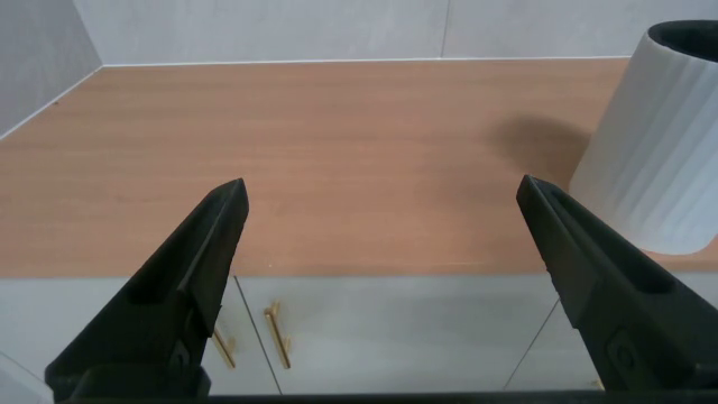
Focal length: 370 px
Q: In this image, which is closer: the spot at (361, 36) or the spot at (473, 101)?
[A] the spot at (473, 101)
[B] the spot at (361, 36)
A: [A] the spot at (473, 101)
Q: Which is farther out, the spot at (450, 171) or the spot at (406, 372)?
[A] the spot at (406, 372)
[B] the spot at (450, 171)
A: [A] the spot at (406, 372)
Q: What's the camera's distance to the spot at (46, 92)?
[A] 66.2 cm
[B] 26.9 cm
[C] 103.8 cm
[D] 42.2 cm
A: [A] 66.2 cm
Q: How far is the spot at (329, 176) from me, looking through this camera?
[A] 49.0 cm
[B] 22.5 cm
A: [A] 49.0 cm
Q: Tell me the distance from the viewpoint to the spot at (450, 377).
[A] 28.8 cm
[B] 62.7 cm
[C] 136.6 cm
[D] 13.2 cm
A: [B] 62.7 cm
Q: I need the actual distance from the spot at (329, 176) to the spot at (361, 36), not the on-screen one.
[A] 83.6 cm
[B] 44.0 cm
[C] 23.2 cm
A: [B] 44.0 cm
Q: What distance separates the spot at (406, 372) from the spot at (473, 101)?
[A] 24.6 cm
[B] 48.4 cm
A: [B] 48.4 cm
